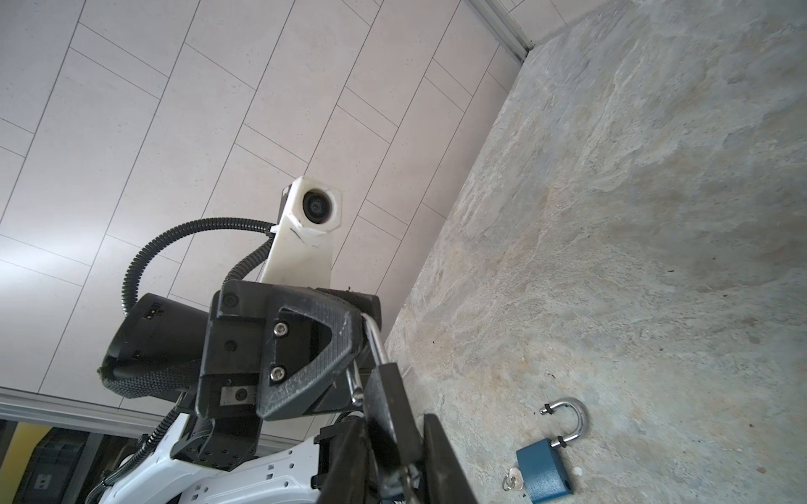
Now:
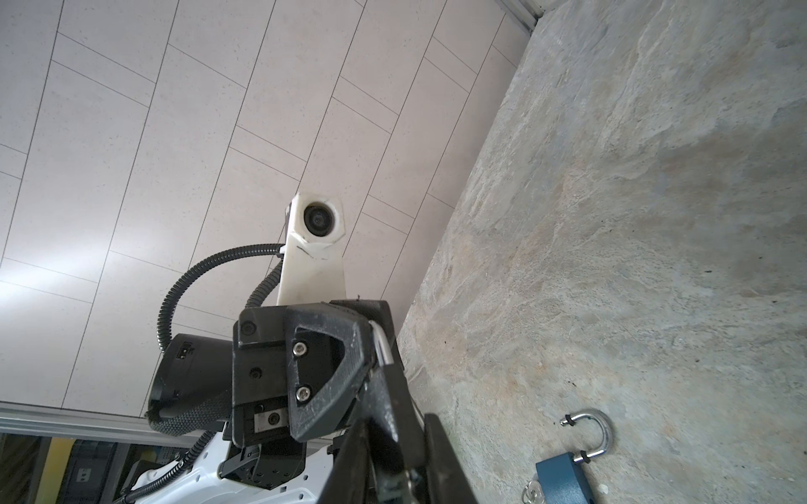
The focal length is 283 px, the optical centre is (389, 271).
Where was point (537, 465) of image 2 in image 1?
[518, 453]
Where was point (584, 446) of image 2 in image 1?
[561, 432]
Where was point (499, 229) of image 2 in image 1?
[488, 236]
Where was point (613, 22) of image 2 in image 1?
[593, 57]
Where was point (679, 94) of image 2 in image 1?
[648, 120]
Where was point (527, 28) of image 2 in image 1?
[519, 58]
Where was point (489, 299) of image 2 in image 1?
[477, 300]
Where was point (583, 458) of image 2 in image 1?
[560, 442]
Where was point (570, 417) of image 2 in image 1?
[549, 406]
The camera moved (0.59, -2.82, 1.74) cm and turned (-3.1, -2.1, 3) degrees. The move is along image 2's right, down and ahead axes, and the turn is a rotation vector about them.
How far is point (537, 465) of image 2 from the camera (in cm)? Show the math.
In image 1: (518, 453)
Lens distortion: small, but non-square pixels can throw off triangulation
Depth ≈ 28.6 cm
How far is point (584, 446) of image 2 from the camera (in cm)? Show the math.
In image 1: (561, 432)
Lens distortion: small, but non-square pixels can throw off triangulation
Depth ≈ 27.0 cm
